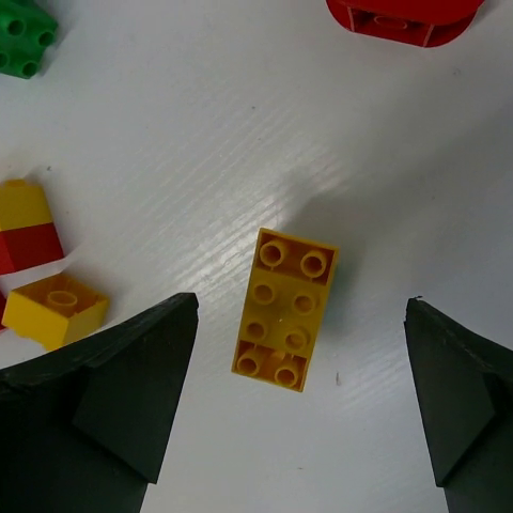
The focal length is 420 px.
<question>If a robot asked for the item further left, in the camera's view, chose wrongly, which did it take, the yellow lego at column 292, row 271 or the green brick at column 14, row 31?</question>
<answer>the yellow lego</answer>
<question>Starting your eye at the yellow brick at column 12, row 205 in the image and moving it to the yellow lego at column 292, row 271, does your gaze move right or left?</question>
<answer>right</answer>
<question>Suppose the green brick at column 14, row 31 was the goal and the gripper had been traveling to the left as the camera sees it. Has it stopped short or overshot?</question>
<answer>stopped short</answer>
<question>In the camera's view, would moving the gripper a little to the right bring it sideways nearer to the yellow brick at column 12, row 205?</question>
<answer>no</answer>
